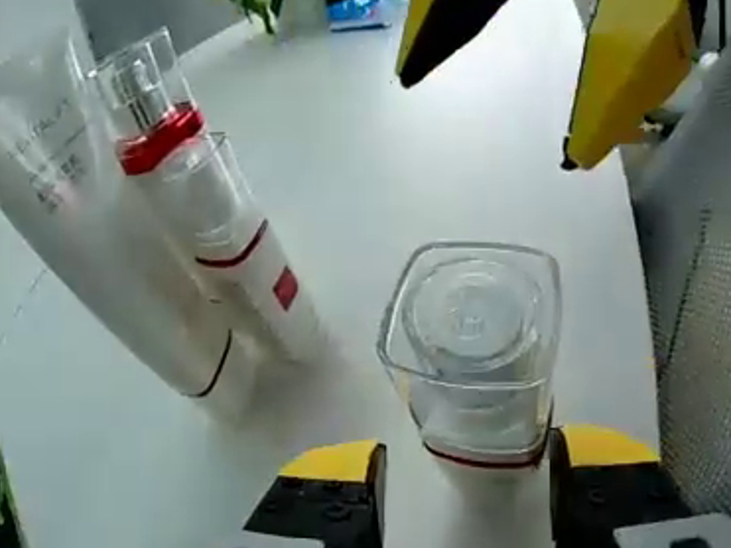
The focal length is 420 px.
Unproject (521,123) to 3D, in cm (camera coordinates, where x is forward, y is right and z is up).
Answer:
(32.2, 12.9, 12.9)

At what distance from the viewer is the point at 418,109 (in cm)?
38.2

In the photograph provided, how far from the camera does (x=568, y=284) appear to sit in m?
0.200

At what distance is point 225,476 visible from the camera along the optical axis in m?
0.182

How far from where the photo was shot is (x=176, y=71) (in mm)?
147

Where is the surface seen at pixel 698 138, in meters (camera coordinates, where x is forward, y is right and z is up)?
(0.168, 0.181, 0.074)

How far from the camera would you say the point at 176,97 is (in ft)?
0.497

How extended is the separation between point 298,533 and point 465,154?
290 mm

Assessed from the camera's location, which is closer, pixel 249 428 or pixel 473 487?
pixel 473 487

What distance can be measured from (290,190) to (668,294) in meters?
0.282

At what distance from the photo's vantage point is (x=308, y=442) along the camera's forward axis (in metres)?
0.184

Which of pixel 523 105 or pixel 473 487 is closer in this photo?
pixel 473 487

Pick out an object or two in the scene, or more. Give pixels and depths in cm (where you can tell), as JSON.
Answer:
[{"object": "tall white tube", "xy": [64, 209]}, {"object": "small white bottle", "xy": [243, 239], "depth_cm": 15.4}, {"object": "red band", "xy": [156, 123]}, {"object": "white table", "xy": [395, 140], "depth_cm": 34.8}]

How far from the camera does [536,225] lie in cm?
23.6

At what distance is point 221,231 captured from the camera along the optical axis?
0.147 metres

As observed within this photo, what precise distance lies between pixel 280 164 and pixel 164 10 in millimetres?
2890

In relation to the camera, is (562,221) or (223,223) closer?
(223,223)

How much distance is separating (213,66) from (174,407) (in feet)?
2.724
